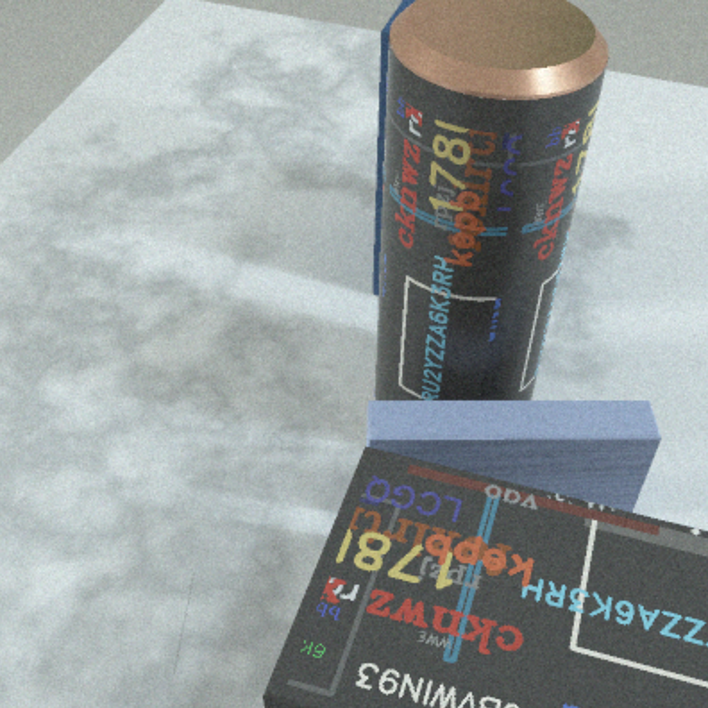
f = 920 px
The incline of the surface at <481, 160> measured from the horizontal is 90°.
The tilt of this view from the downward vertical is 46°.
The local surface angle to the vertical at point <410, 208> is 0°.
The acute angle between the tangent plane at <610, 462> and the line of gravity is 0°.
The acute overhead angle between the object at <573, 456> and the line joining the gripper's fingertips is 5°.
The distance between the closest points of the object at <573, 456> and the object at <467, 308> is 0.6 centimetres.
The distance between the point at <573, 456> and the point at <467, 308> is 5.5 centimetres.
